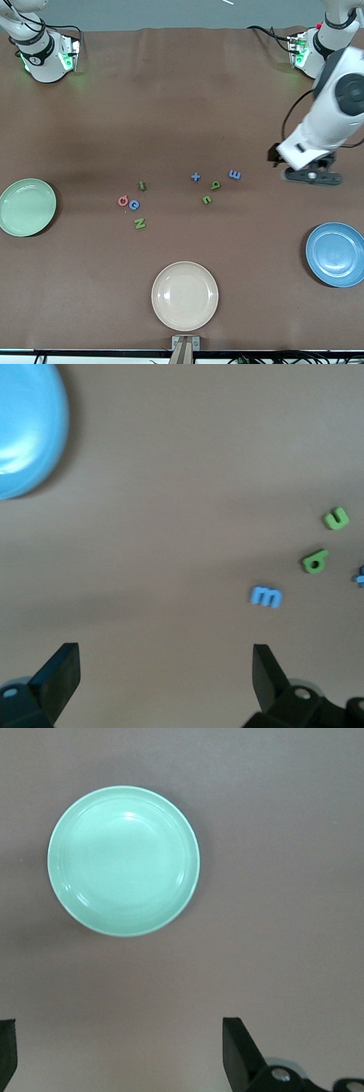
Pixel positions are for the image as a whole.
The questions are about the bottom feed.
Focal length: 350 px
<question>What's the depth to the green plate at (123, 860)?</question>
<answer>0.48 m</answer>
<question>Along the gripper frame's vertical axis, how far is the green plate at (123, 860) from where the gripper points?</question>
<answer>0.07 m up</answer>
